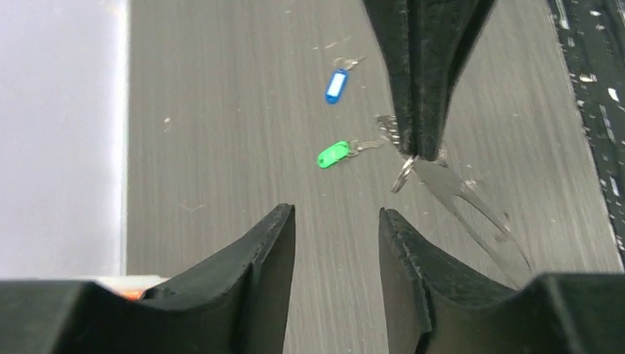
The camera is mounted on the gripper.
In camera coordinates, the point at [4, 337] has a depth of 34 mm.
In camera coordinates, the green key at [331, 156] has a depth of 545 mm.
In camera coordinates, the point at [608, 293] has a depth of 33 mm.
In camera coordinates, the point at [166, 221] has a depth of 703 mm.
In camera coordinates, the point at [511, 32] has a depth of 444 mm.
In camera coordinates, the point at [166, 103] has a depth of 752 mm.
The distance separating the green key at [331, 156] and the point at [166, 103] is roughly 362 mm.
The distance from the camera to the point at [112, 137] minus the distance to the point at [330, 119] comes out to 243 mm.
